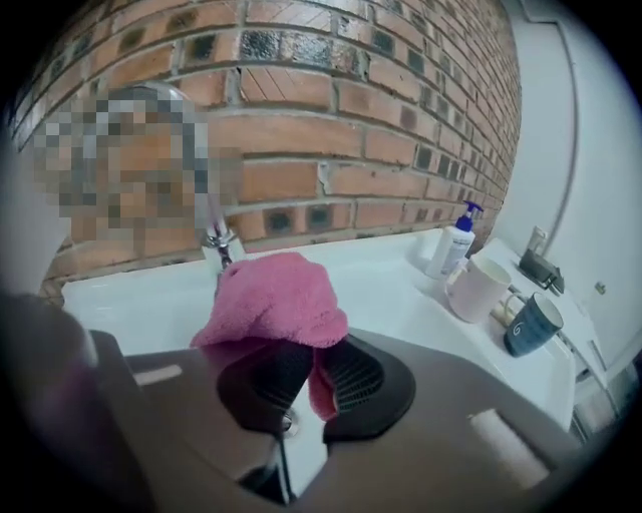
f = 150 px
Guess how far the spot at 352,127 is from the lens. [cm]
17.5 centimetres.
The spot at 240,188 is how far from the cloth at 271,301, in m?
0.167 metres.
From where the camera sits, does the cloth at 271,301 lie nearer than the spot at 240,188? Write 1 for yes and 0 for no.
1
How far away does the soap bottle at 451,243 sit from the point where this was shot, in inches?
9.2 inches.
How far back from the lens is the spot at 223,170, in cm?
15.6 centimetres.
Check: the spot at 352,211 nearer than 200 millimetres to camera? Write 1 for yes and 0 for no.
0
